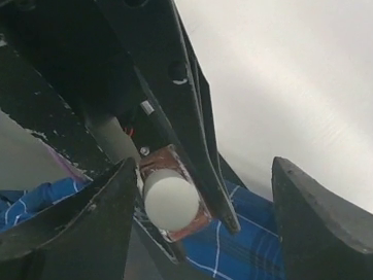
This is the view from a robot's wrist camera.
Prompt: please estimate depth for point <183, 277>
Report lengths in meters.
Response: Point <183, 277> sits about 0.535 meters away.

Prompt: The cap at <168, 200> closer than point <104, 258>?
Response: No

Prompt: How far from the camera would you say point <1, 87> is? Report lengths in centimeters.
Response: Close to 12.6 centimeters.

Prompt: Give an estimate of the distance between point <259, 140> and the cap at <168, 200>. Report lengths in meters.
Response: About 0.400 meters apart.

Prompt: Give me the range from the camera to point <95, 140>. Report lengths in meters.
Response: 0.151 meters.

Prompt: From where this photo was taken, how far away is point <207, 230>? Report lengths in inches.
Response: That's 18.9 inches.

